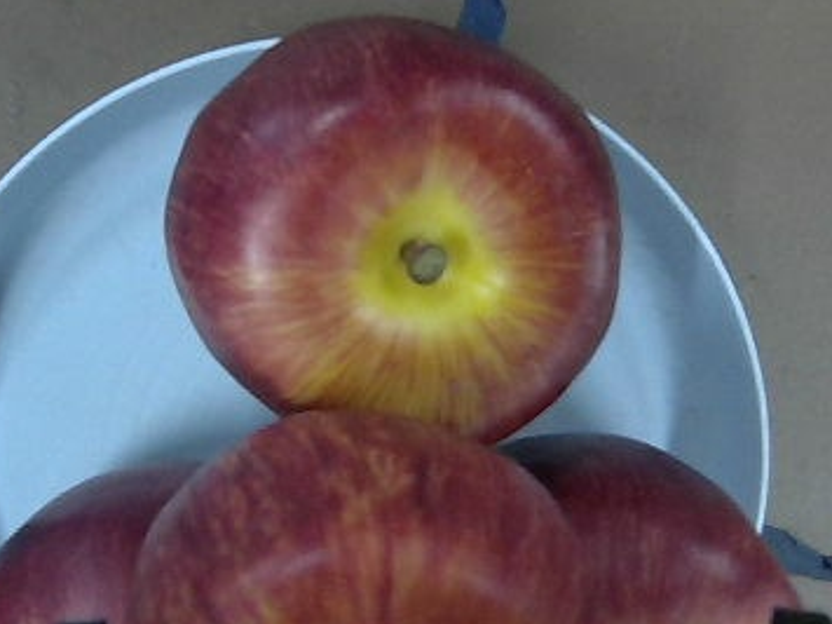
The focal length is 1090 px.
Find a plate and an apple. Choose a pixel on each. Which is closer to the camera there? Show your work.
Plate: pixel (57, 367), depth ≈ 23.2 cm
Apple: pixel (390, 209), depth ≈ 16.5 cm
Depths: 16.5 < 23.2
Answer: apple
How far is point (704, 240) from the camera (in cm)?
22.1
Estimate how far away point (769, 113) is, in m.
0.24
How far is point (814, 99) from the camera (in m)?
0.24
